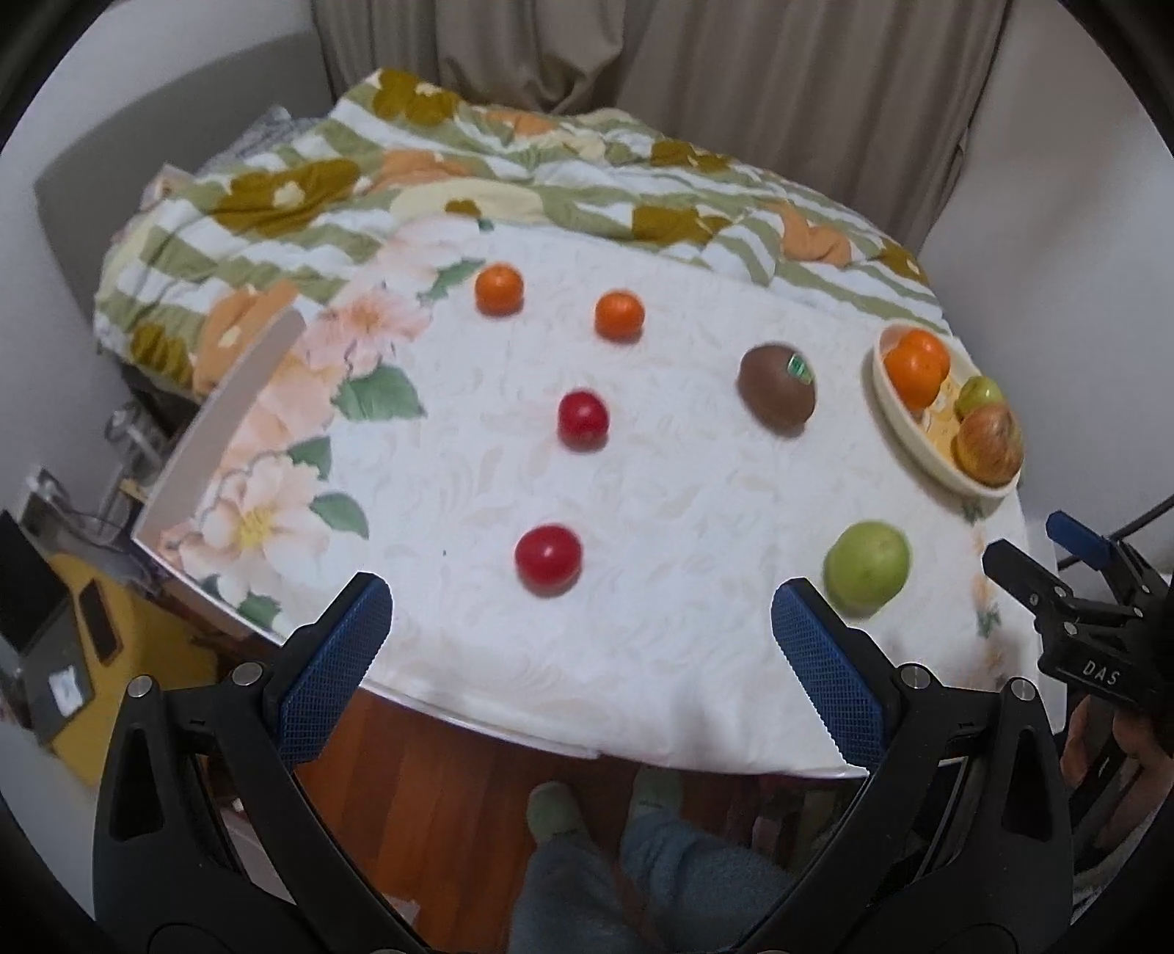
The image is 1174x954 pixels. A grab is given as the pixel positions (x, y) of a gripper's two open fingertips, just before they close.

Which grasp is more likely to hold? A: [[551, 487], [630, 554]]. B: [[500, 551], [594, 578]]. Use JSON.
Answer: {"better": "B", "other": "misses"}

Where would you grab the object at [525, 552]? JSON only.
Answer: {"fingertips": [[496, 554], [600, 569]]}

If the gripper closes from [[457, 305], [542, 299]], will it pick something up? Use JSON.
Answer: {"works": true}

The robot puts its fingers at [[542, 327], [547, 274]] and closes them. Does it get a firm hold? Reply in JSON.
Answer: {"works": false, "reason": "misses"}

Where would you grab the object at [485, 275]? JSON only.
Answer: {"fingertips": [[462, 300], [537, 297]]}

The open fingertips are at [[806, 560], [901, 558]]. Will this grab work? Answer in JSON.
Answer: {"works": true}

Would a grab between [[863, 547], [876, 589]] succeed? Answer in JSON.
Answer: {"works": false, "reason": "too_narrow"}

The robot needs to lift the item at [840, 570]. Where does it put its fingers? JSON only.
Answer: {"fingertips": [[834, 517], [884, 622]]}

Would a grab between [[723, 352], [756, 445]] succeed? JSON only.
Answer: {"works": false, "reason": "slips"}

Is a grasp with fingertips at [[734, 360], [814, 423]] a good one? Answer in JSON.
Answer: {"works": true}

